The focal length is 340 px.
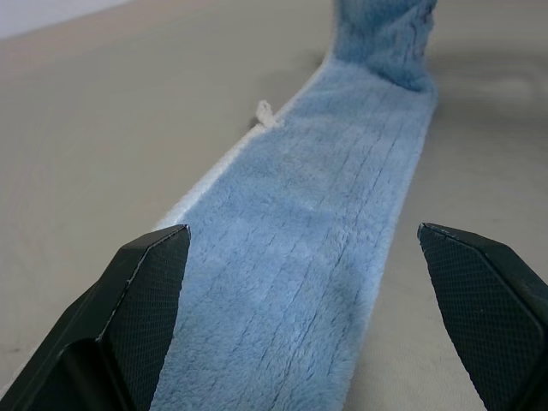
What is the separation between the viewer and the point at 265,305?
132mm

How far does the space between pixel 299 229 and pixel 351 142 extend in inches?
3.05

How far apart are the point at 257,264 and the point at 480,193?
129 millimetres

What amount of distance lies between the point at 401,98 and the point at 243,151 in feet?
0.407

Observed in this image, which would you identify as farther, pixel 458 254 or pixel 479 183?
pixel 479 183

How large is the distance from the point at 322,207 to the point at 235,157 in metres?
0.062

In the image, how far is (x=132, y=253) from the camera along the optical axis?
7.4 cm

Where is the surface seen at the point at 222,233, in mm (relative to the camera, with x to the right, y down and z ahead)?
(-24, 12, 156)

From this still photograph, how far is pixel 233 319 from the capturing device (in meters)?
0.128

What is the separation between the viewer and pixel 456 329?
83 mm

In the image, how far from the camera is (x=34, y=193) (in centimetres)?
20.1

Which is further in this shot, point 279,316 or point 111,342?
point 279,316

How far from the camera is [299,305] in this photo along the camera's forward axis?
132 mm

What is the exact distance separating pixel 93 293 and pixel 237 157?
5.43 inches

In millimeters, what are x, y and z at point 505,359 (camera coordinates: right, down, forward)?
(46, 30, 66)

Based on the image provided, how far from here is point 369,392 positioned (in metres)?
0.114

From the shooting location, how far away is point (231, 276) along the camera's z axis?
5.54 inches

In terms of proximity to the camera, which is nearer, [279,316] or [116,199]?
[279,316]

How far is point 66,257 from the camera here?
16.3 centimetres

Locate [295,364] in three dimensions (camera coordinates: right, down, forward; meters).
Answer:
(0.008, 0.055, 0.117)

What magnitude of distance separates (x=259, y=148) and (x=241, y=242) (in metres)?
0.070

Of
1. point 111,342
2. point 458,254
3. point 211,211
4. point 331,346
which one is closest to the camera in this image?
point 111,342

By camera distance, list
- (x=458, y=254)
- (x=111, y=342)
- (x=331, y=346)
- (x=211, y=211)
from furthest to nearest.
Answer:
(x=211, y=211), (x=331, y=346), (x=458, y=254), (x=111, y=342)
